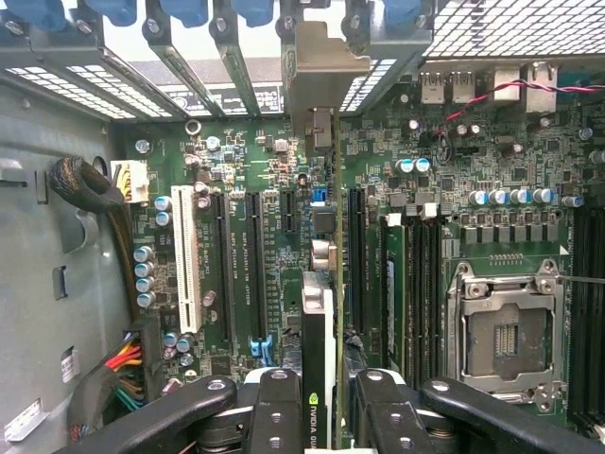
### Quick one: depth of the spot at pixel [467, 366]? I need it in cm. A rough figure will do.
24

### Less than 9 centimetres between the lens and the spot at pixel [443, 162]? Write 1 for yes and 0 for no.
0

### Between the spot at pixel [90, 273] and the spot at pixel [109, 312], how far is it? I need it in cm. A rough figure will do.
3

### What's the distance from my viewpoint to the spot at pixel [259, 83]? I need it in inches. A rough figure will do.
6

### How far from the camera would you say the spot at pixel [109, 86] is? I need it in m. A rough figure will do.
0.15

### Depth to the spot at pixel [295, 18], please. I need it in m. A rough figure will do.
0.11

